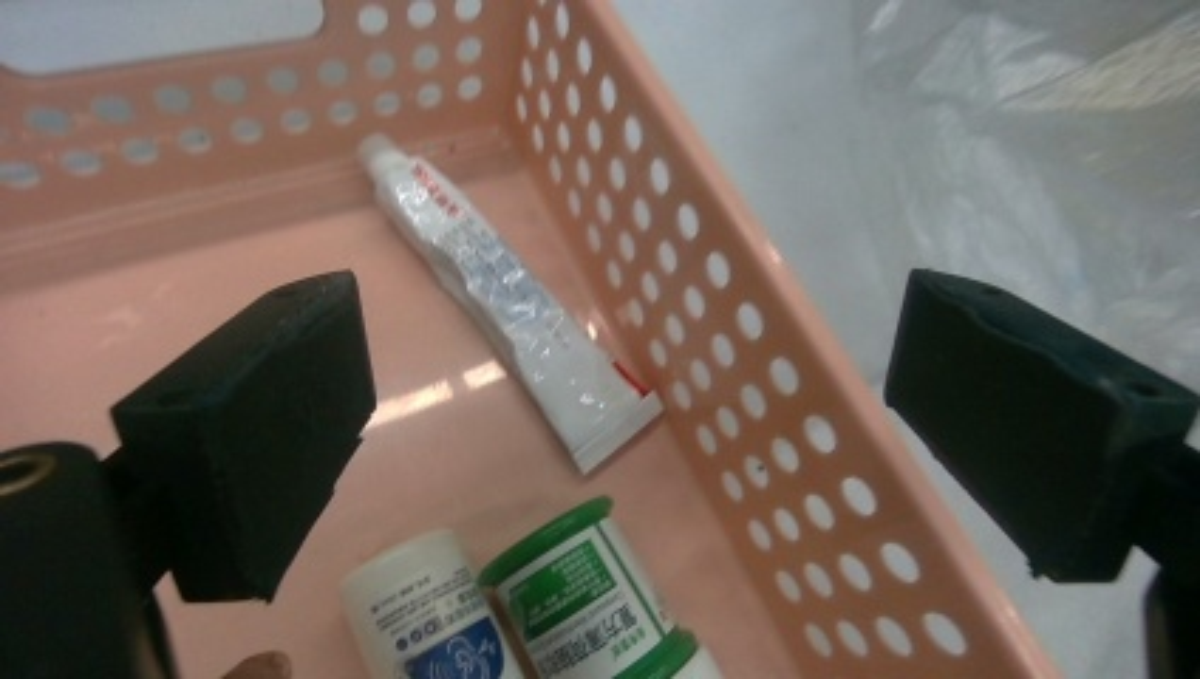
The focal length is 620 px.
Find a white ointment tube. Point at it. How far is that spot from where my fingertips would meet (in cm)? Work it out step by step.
Where the fingertips would meet: at (627, 313), depth ≈ 10.8 cm
White ointment tube: at (493, 289), depth ≈ 19.3 cm
Ahead = object depth - fingertip depth = 19.3 - 10.8 = 8.5 cm
Right of the fingertips ≈ -3.8 cm
Down from the fingertips ≈ -1.1 cm
Total distance = √(ahead² + right² + down²) = √(8.5² + (-3.8)² + (-1.1)²) = 9.4 cm
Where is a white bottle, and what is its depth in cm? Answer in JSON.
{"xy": [420, 606], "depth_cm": 13.9}
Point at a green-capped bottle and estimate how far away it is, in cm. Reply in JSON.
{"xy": [581, 595], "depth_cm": 14.0}
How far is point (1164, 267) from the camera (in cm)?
27.4
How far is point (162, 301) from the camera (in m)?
0.187
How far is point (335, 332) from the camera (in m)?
0.082
